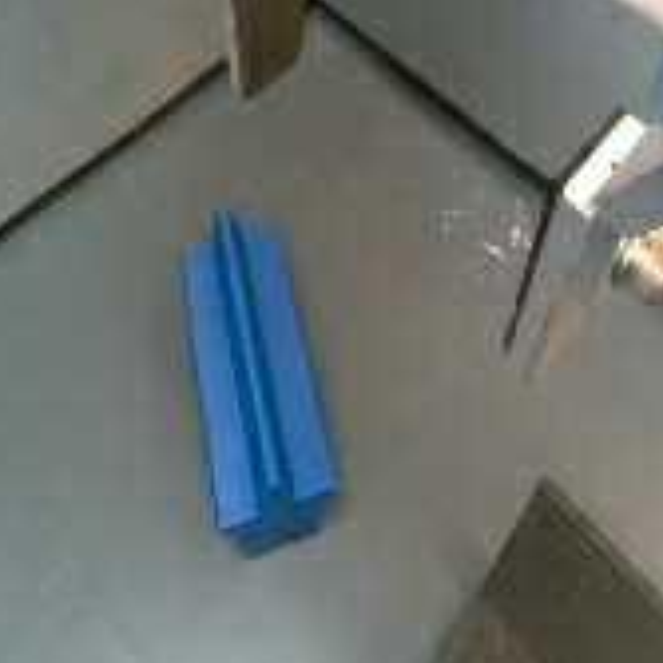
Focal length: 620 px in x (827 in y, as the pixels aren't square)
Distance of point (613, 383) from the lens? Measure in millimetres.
266 mm
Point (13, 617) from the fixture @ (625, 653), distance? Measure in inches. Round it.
8 in
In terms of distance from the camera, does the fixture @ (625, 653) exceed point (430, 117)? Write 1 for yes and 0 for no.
0
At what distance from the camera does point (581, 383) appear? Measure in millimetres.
266 mm
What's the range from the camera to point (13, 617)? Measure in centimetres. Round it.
23 cm
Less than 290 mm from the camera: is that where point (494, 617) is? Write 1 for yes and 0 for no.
1
